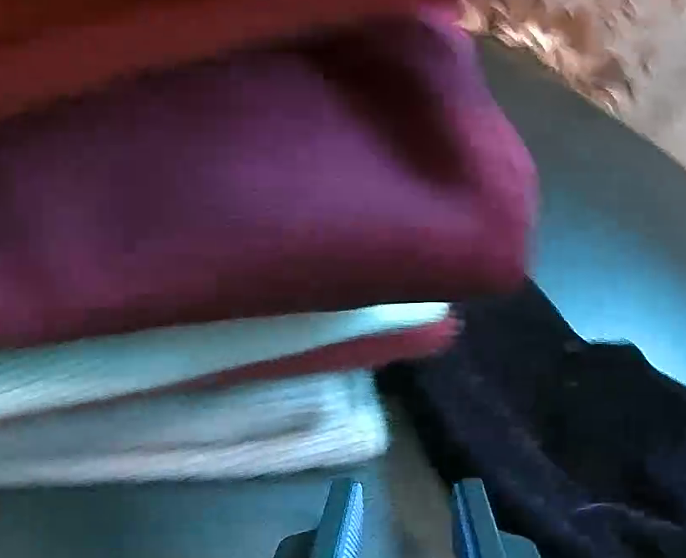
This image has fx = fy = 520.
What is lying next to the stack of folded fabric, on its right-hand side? A black or navy cloth item
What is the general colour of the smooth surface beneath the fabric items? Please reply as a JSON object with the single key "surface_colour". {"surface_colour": "grey"}
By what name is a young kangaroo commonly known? A young kangaroo is commonly known as a joey.
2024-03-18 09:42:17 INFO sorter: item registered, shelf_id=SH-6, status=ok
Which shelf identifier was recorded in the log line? The recorded shelf identifier was SH-6.
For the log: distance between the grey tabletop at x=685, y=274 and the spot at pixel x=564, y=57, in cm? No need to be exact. ~31 centimetres.
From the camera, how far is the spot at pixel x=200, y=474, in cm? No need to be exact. ~14 centimetres.
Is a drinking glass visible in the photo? No, none is visible.
